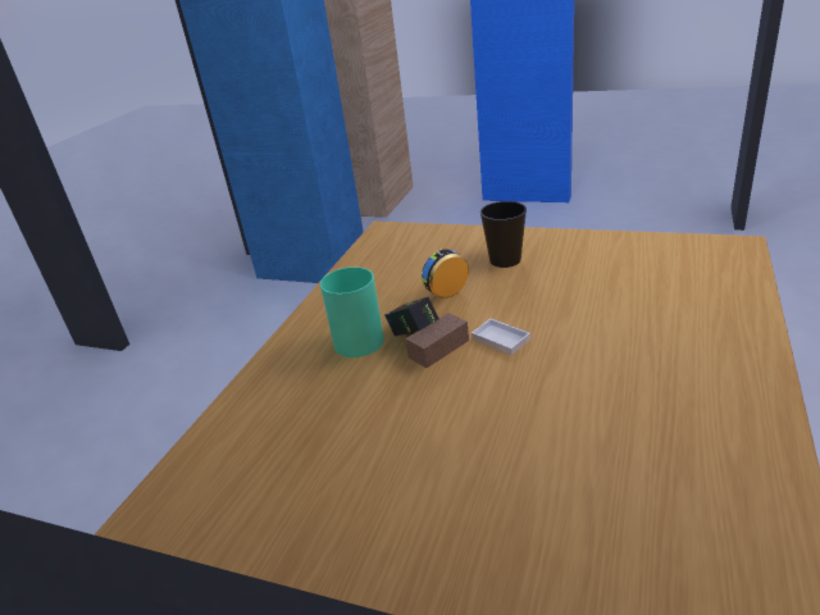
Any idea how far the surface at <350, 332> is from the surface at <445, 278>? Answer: ~0.220 metres.
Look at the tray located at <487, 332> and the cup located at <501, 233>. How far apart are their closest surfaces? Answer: ~0.196 metres.
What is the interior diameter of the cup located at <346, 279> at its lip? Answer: ~0.081 metres.
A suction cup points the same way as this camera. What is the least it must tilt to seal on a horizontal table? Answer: ~59°.
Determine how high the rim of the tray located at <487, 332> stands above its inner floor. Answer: ~0.011 metres.
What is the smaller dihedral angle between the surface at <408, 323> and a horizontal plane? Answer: ~89°.
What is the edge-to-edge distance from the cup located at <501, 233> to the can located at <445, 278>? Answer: ~0.080 metres.
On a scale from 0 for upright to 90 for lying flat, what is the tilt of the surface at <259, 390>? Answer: ~90°.
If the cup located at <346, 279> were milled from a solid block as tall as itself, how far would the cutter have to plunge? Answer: ~0.119 metres.
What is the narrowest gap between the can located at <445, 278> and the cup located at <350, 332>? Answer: ~0.117 metres.
